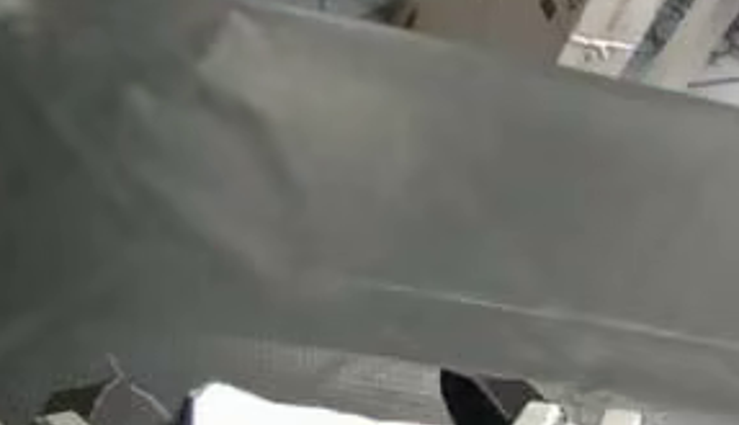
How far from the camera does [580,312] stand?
32.5cm

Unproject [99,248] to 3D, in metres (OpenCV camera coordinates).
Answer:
(-0.089, 0.012, 0.268)

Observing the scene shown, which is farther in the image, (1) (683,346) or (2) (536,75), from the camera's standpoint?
(2) (536,75)

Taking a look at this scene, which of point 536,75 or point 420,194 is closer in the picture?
point 420,194

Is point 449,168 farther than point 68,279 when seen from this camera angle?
Yes

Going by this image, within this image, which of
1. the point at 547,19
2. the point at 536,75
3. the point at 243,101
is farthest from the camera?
the point at 547,19

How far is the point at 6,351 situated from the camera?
0.23 m

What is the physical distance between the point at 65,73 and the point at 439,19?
4.872 feet

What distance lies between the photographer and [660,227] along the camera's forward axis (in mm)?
379

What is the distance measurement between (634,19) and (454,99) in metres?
0.95

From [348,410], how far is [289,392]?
0.062 ft

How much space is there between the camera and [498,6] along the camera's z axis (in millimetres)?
1495

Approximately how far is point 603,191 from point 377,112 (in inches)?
4.12

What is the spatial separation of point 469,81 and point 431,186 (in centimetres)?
8.6

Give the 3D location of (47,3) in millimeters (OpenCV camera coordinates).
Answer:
(-140, -90, 349)

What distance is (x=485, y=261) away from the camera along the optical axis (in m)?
0.33

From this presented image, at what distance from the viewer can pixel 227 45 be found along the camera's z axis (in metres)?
0.37

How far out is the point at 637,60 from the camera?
92.12 inches

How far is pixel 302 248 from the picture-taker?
11.78 inches

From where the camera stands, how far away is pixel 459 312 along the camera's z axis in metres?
0.30

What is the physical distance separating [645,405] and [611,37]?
3.460 ft

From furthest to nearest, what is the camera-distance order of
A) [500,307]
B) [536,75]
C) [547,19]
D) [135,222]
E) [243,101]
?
[547,19], [536,75], [243,101], [500,307], [135,222]

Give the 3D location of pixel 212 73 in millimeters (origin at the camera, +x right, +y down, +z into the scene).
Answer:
(-67, -59, 353)
